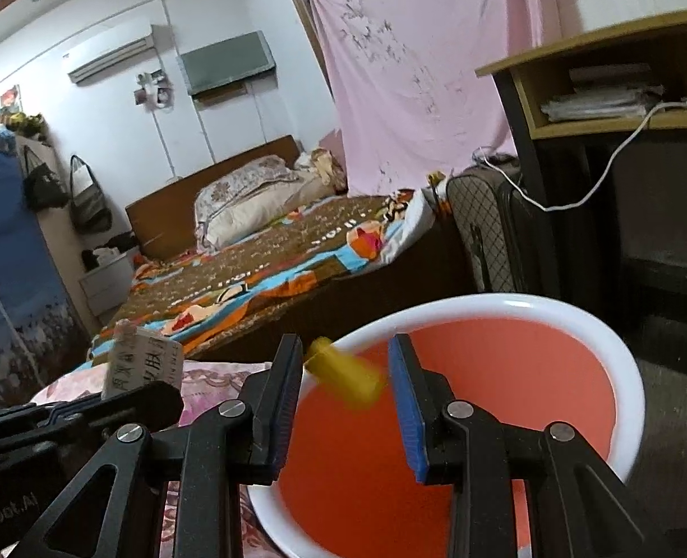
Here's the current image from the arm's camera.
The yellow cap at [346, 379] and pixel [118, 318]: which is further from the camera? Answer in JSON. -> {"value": "pixel [118, 318]"}
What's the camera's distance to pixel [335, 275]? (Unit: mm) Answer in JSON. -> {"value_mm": 716}
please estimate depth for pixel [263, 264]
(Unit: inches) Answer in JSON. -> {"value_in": 45.2}
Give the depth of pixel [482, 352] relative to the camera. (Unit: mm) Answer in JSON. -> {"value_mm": 303}
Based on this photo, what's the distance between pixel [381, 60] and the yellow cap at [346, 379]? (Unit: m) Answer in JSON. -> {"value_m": 1.493}
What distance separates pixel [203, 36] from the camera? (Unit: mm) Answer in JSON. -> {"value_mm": 2104}
